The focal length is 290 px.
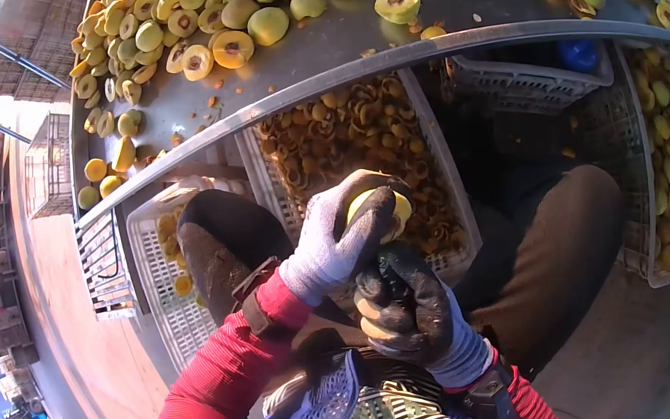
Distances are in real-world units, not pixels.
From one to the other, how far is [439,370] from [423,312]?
8.1 centimetres

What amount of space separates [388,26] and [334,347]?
44.3 cm

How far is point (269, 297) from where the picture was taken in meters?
0.266

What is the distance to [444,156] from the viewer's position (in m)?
0.440

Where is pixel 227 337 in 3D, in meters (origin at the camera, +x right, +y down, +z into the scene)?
(-0.108, 0.128, 0.261)

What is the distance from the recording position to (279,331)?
0.268 metres

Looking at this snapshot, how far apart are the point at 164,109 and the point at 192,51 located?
131 millimetres

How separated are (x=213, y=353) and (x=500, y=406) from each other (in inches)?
11.13

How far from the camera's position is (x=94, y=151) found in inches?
21.91

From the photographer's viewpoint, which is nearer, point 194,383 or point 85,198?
point 194,383

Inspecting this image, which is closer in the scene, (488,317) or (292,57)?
(488,317)

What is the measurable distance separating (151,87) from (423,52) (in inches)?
20.22

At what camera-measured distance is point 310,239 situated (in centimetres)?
26.6

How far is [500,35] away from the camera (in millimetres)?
242

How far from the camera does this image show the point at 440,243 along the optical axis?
0.606 metres

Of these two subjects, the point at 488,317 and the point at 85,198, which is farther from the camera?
the point at 85,198

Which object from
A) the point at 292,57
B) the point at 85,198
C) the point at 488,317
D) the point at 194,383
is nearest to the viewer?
the point at 194,383

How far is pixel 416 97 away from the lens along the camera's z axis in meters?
0.449

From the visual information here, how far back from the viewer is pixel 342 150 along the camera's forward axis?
591mm

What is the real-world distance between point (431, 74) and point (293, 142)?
1.374 feet

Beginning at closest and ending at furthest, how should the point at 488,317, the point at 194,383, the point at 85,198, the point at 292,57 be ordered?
the point at 194,383, the point at 488,317, the point at 292,57, the point at 85,198

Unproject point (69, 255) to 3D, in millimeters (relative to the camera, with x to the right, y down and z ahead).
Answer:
(-1820, 269, 1365)

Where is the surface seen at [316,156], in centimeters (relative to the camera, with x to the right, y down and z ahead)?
(-3.8, -11.2, 61.2)
